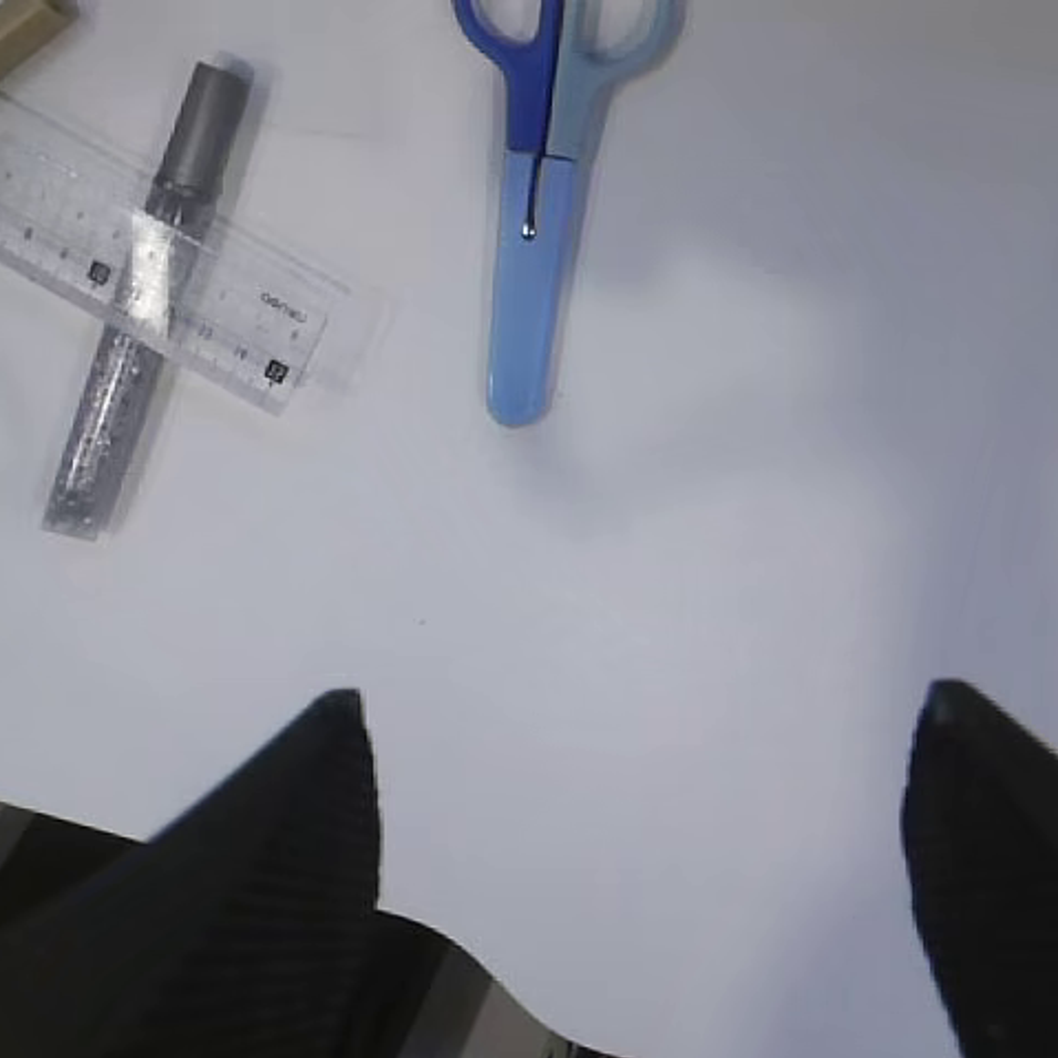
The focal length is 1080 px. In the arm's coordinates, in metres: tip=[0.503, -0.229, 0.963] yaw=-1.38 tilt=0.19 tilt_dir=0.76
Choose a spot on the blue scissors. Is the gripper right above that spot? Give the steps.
Blue scissors: at (544, 155)
Going straight down, the gripper lands at: (690, 414)
Error right in the image ≈ -0.037 m
Error up in the image ≈ 0.065 m
Image right, in the arm's axes = (cos(yaw), sin(yaw)) = (cos(-1.38), sin(-1.38)) = (0.190, -0.982)
Image up, in the arm's axes = (-sin(yaw), cos(yaw)) = (0.982, 0.190)
Move = error right × image right + error up × image up = -0.037 × (0.190, -0.982) + 0.065 × (0.982, 0.190) = (0.057, 0.049) m
Target = tip + move = (0.503, -0.229) + (0.057, 0.049) = (0.560, -0.180) m
Length of the move = √(0.057² + 0.049²) = 0.075 m
Lined up (within 0.02 m)? 0.075 ≥ 0.02, so no
